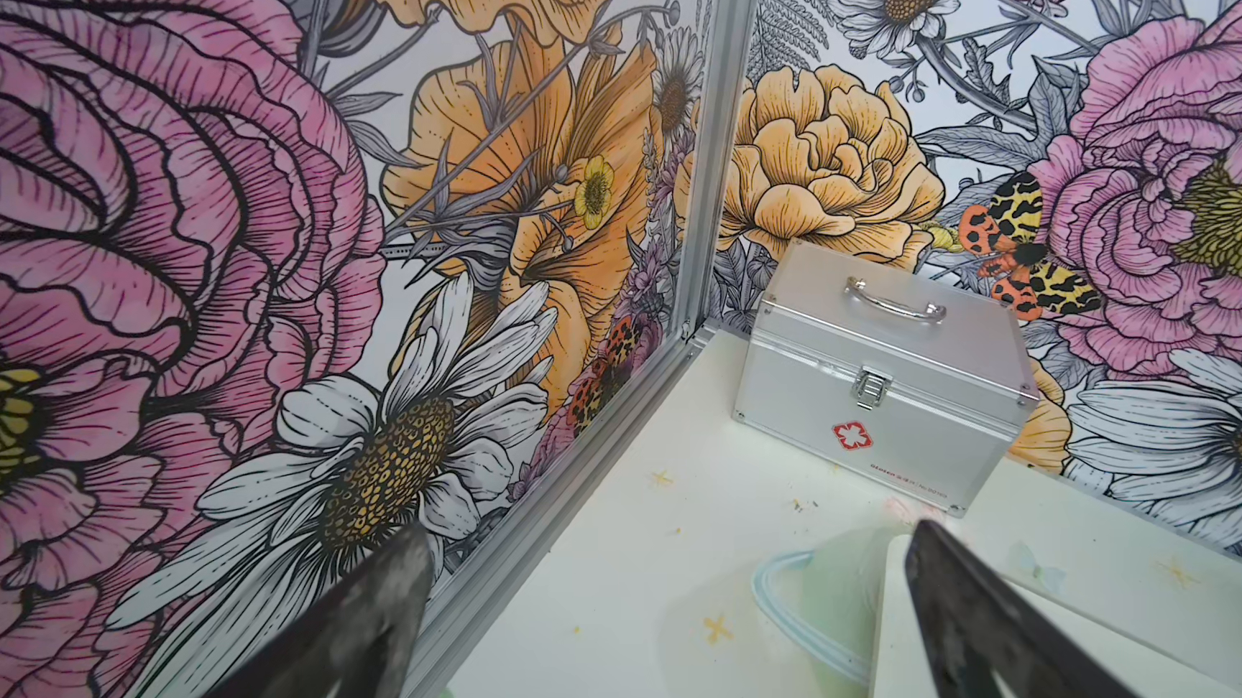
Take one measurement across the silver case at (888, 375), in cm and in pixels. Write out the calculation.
Real span ≈ 21.3 cm
Edges: (848, 467), (930, 280)
Span in the image = √((930 - 848)² + (467 - 280)²) = 204 px
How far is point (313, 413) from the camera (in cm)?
26.8
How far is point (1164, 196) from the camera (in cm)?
43.7
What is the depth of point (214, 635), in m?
0.261
